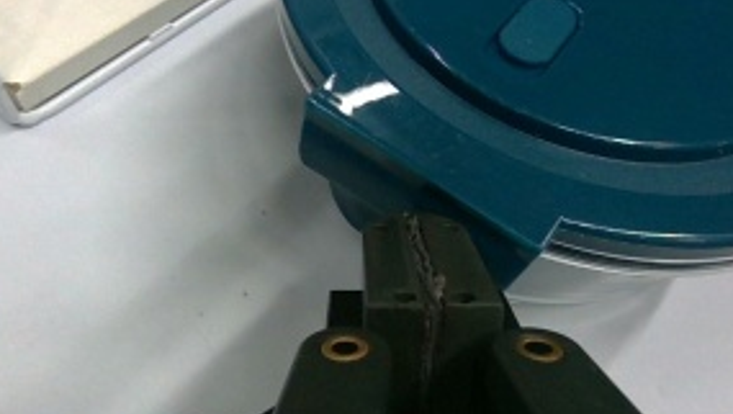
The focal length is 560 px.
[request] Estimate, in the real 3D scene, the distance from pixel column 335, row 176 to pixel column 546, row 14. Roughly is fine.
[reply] Approx. 0.05 meters
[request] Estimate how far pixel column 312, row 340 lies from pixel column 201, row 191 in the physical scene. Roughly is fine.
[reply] Approx. 0.11 meters
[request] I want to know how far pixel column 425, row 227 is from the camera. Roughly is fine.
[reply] Approx. 0.09 meters
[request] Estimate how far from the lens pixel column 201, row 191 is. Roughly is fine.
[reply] Approx. 0.17 meters
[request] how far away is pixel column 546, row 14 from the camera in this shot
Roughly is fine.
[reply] Approx. 0.11 meters
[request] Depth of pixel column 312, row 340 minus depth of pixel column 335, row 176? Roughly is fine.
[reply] Approx. -0.03 meters
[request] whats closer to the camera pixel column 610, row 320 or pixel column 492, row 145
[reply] Pixel column 492, row 145
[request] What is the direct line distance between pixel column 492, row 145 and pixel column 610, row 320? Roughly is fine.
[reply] Approx. 0.09 meters
